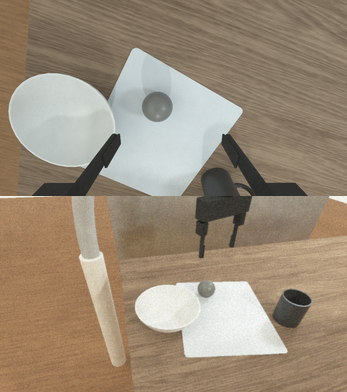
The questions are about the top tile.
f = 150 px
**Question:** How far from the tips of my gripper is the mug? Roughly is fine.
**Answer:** 23 centimeters

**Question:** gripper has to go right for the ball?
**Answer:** No

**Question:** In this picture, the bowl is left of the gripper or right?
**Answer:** Left

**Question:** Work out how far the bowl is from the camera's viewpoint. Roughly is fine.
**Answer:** 30 centimeters

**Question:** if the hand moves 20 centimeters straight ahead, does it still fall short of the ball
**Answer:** No

